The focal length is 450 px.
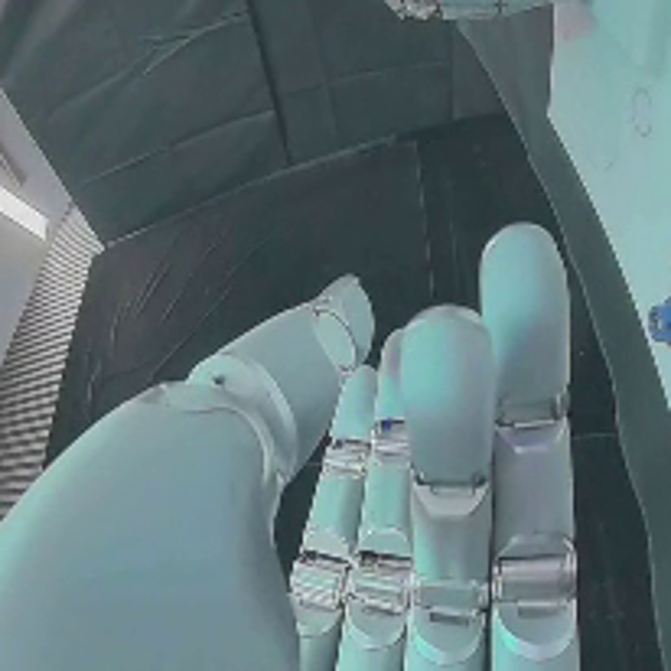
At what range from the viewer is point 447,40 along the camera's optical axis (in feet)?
3.718

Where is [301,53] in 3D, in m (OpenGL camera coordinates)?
(-0.067, 0.600, -1.126)

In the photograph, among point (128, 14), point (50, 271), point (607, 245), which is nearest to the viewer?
point (607, 245)

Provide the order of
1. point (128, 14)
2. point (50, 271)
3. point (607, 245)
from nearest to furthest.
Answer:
point (607, 245)
point (128, 14)
point (50, 271)

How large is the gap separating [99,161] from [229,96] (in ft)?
1.394

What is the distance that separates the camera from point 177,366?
0.988 meters

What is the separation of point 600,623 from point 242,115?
1249mm

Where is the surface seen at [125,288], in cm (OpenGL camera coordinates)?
(-61.4, 13.6, -123.1)

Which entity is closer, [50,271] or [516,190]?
[516,190]

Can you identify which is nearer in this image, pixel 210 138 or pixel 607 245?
pixel 607 245

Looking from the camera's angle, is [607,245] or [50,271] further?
[50,271]

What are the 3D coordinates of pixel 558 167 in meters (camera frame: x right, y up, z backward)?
(0.198, 0.125, -0.376)

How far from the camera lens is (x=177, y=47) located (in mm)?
1055

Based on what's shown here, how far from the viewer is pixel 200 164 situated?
4.207 feet

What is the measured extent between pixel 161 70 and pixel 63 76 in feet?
0.888

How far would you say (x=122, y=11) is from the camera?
3.160 feet

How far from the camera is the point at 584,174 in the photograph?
0.315 meters

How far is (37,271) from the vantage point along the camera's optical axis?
154.8 cm

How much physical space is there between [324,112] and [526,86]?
88.8 cm

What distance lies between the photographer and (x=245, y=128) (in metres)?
1.236

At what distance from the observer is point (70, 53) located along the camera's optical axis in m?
0.993

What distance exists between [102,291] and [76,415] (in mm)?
377

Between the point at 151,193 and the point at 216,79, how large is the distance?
37.1cm
